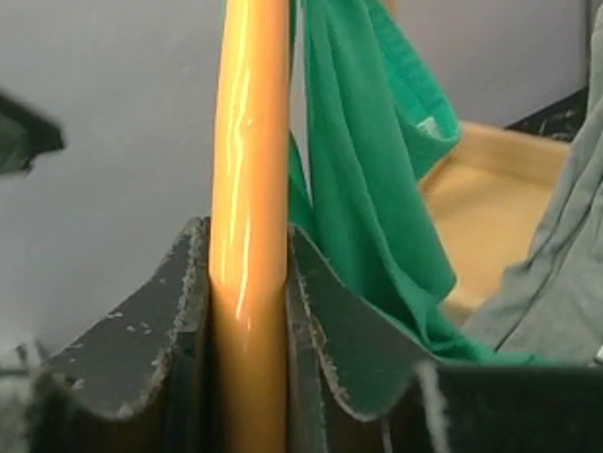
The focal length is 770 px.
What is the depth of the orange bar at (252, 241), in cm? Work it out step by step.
Actual span ≈ 1.1 cm
Opposite edges: (211, 241), (285, 242)
Span in the image = √((285 − 211)² + (242 − 241)²) = 74 px
Distance = focal length × actual span / span in the image = 770 × 1.1 / 74 = 11.4 cm
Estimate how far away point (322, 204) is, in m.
0.193
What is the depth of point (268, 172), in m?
0.117
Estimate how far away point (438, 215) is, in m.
0.777
